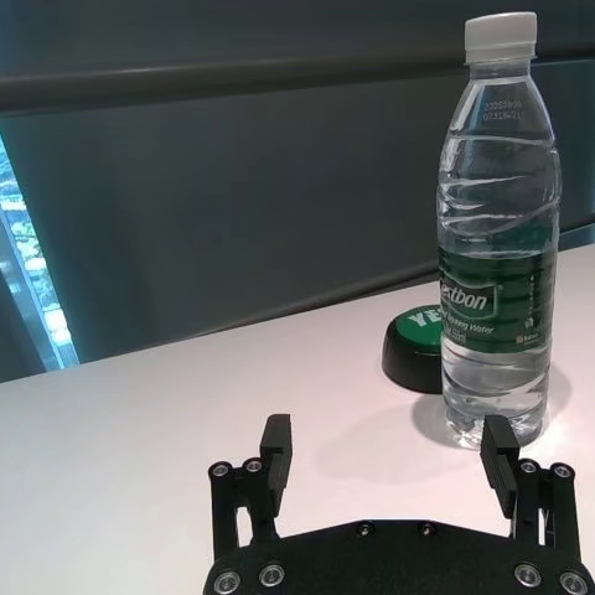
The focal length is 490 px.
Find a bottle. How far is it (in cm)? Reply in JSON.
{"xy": [498, 186], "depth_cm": 22.2}
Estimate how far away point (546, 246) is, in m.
0.23
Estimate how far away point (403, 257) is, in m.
1.05
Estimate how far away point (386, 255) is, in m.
1.03
